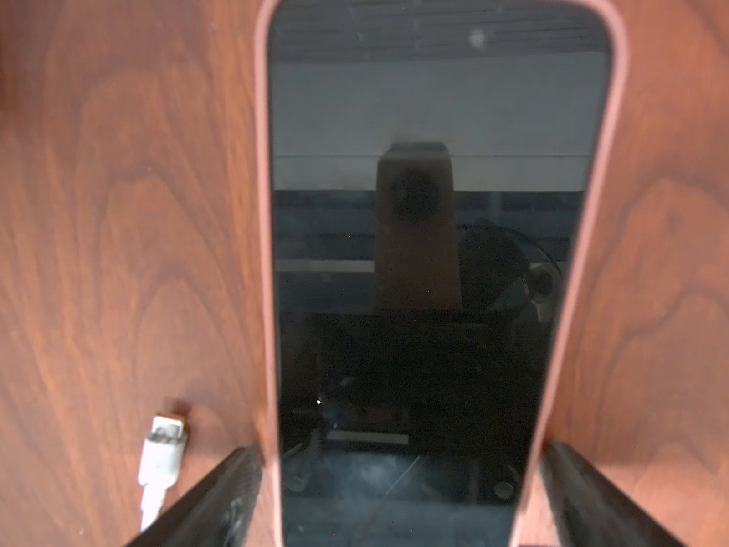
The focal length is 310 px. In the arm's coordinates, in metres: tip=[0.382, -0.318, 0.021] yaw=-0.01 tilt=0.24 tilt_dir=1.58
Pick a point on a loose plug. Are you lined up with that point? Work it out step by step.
Loose plug: pixel (163, 440)
Where the gripper would land: (405, 452)
Offset right in the image ≈ -0.077 m
Offset up in the image ≈ 0.002 m
Image right, in the arm's axes = (cos(yaw), sin(yaw)) = (cos(-0.01), sin(-0.01)) = (1.000, -0.010)
Image up, in the arm's axes = (-sin(yaw), cos(yaw)) = (0.010, 1.000)
Move = offset right · image right + offset up · image up = -0.077 · (1.000, -0.010) + 0.002 · (0.010, 1.000) = (-0.077, 0.003) m
Goal = tip + move = (0.382, -0.318) + (-0.077, 0.003) = (0.305, -0.315) m
Distance to move = √((-0.077)² + 0.003²) = 0.077 m
Lined up (within 0.02 m)? 0.077 ≥ 0.02, so no
